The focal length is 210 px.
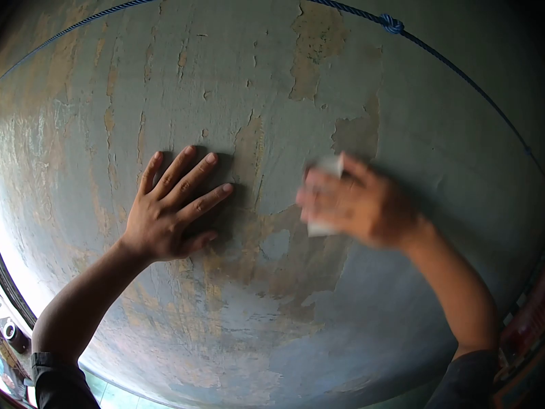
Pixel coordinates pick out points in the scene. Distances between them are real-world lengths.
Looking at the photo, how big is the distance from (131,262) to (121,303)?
239 millimetres

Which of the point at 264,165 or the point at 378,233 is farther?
the point at 264,165

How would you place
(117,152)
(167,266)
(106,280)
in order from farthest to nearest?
(167,266) > (117,152) > (106,280)

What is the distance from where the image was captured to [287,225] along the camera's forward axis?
0.287 m

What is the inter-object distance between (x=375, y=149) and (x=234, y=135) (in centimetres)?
18.2

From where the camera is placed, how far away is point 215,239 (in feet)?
0.951

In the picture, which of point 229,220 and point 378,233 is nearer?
point 378,233

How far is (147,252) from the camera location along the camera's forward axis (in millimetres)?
239

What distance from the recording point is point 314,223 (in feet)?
0.874

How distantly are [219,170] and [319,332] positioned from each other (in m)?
0.390

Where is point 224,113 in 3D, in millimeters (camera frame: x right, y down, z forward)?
(-55, -107, 226)

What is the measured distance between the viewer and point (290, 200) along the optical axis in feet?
0.889

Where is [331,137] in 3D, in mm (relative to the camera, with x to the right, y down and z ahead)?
(73, -82, 242)

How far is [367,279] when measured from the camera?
33.2 centimetres

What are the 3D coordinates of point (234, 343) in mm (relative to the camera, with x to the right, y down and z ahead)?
(-83, 316, 397)

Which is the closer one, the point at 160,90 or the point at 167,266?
the point at 160,90

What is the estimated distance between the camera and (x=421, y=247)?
21.8cm

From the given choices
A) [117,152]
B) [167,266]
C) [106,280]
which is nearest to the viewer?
[106,280]

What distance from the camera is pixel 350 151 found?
9.85 inches

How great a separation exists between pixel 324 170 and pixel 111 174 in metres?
0.302

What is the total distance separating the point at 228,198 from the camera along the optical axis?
10.58 inches

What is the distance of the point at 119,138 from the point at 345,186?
1.005 feet

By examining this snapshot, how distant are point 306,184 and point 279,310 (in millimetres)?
241
